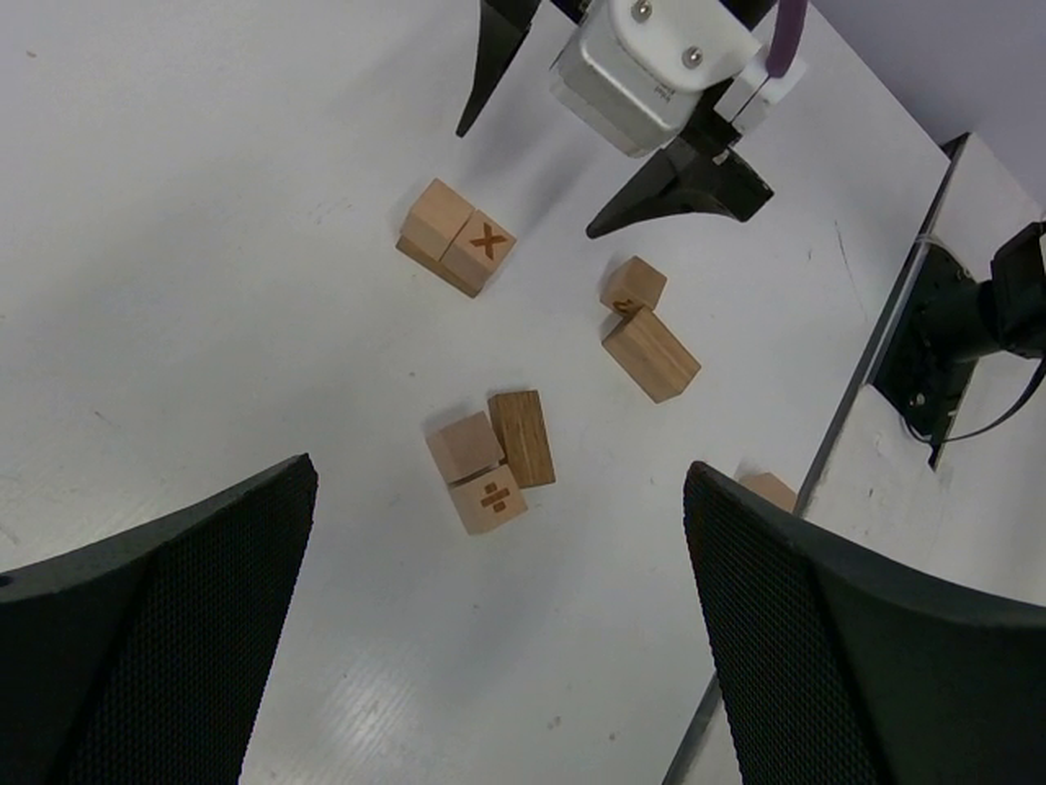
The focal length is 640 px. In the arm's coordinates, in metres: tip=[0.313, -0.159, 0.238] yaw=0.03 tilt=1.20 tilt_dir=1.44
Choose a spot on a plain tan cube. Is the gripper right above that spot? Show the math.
Plain tan cube: pixel (487, 499)
Spot straight below the gripper: (356, 537)
Error right in the picture ~ 0.067 m
Error up in the picture ~ 0.022 m
Picture right, in the arm's axes = (cos(yaw), sin(yaw)) = (cos(0.03), sin(0.03)) = (1.000, 0.030)
Picture up, in the arm's axes = (-sin(yaw), cos(yaw)) = (-0.030, 1.000)
Move = error right * picture right + error up * picture up = 0.067 * (1.000, 0.030) + 0.022 * (-0.030, 1.000) = (0.066, 0.024) m
Goal = tip + move = (0.313, -0.159) + (0.066, 0.024) = (0.379, -0.135) m
Length of the move = sqrt(0.066**2 + 0.024**2) = 0.070 m
Lined up (within 0.02 m)? 0.070 >= 0.02, so no
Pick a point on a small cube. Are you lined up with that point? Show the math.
Small cube: pixel (644, 347)
Spot straight below the gripper: (356, 537)
Error right in the picture ~ 0.175 m
Error up in the picture ~ 0.130 m
Picture right, in the arm's axes = (cos(yaw), sin(yaw)) = (cos(0.03), sin(0.03)) = (1.000, 0.030)
Picture up, in the arm's axes = (-sin(yaw), cos(yaw)) = (-0.030, 1.000)
Move = error right * picture right + error up * picture up = 0.175 * (1.000, 0.030) + 0.130 * (-0.030, 1.000) = (0.171, 0.135) m
Goal = tip + move = (0.313, -0.159) + (0.171, 0.135) = (0.484, -0.024) m
Length of the move = sqrt(0.171**2 + 0.135**2) = 0.218 m
Lined up (within 0.02 m)? 0.218 >= 0.02, so no
